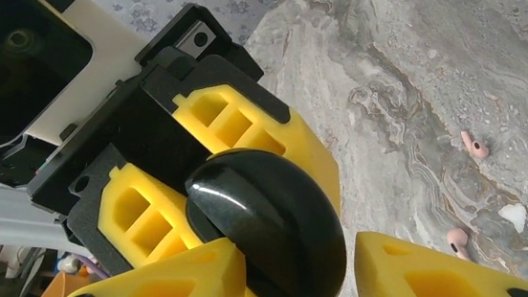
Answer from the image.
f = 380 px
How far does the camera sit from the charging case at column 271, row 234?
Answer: 8.0 centimeters
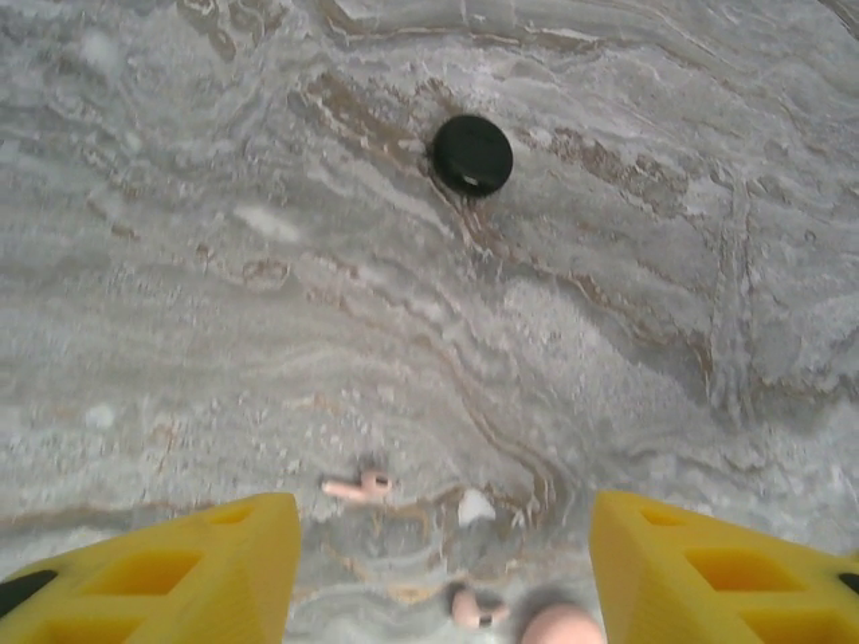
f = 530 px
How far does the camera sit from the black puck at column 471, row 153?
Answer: 29.7 centimeters
